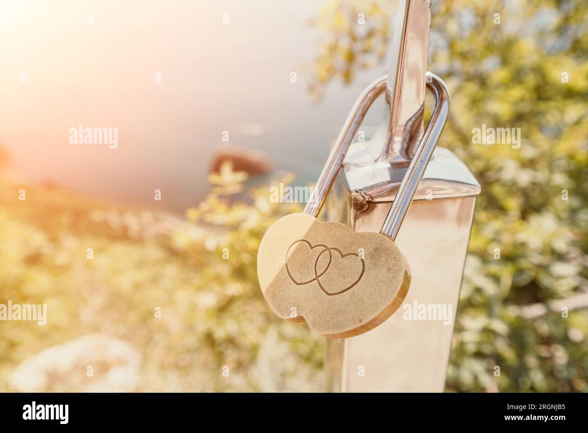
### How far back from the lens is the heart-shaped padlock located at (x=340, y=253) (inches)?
8.5

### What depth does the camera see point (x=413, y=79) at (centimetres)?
23.0

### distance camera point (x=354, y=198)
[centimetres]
23.0

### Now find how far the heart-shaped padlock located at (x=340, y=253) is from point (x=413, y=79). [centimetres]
7.5

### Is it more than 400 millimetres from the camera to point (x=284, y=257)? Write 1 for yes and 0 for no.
0

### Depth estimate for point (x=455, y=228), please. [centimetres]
24.5

